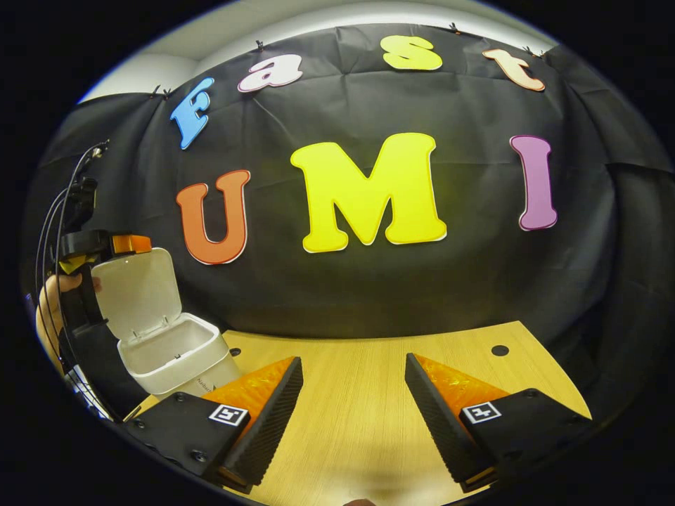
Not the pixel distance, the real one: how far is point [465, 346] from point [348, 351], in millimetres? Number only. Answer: 376
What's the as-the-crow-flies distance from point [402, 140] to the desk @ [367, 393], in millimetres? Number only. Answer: 725
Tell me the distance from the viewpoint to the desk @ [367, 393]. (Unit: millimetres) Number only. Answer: 448
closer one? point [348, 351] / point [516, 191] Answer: point [516, 191]
